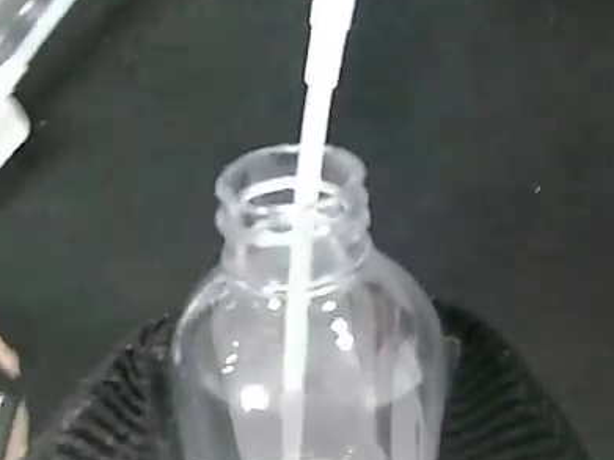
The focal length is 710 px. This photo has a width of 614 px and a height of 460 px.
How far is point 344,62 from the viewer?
16.8cm

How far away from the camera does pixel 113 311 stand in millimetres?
209

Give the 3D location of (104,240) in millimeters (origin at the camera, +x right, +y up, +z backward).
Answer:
(-56, -3, -199)

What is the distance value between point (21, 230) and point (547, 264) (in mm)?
144

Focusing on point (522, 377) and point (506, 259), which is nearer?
point (522, 377)

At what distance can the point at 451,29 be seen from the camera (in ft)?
0.534

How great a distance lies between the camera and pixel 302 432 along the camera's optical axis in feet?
0.369

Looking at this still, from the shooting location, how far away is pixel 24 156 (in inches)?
7.47

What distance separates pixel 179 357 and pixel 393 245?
0.086m

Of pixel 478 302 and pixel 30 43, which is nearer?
pixel 30 43

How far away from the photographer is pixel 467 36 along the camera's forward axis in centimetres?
16.3

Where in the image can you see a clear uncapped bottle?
(307, 324)

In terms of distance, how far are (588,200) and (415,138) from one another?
46 mm

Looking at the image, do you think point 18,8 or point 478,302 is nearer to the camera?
point 18,8

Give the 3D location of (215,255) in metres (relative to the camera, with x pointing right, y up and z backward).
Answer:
(-0.025, -0.007, -0.197)

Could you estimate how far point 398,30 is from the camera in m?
0.164

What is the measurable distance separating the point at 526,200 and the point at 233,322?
0.317 feet

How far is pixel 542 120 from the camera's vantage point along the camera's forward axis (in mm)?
170
